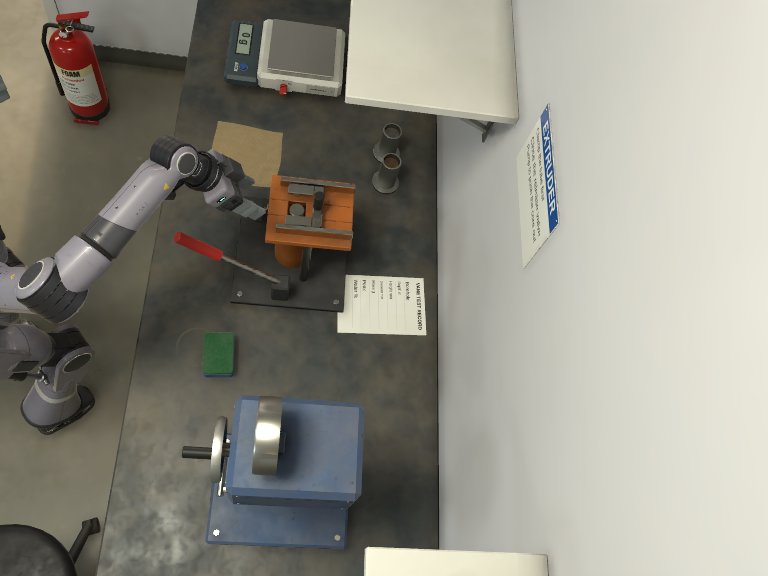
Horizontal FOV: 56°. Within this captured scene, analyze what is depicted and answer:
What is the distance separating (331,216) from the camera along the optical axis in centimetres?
152.7

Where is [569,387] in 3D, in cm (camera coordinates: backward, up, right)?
(-91.7, -12.7, 23.8)

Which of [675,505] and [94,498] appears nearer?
[675,505]

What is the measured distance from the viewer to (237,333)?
5.289 ft

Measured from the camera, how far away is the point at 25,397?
7.246ft

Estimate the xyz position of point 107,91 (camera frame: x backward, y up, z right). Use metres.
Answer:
(-2.870, 0.788, -1.108)

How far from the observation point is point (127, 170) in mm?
2741

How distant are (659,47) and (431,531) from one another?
1.086 meters

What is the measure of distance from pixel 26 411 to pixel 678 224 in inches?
81.08

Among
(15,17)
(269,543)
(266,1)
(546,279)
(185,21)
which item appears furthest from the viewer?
(15,17)

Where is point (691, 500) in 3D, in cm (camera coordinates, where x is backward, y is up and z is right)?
(-63.3, -18.8, 27.2)

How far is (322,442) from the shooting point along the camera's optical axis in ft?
3.560

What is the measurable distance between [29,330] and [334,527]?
37.11 inches

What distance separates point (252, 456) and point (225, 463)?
0.240 meters

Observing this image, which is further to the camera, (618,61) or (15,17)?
(15,17)

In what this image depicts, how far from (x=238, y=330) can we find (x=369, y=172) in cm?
54.0

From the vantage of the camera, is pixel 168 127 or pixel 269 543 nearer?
pixel 269 543

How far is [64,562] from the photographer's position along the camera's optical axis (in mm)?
1675

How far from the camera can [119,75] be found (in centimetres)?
291.0

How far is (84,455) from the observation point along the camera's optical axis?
7.551 feet

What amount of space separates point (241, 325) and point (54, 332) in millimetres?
679

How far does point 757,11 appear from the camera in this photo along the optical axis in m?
0.603

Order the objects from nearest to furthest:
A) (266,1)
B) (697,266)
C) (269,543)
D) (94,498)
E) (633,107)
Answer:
(697,266) → (633,107) → (269,543) → (266,1) → (94,498)
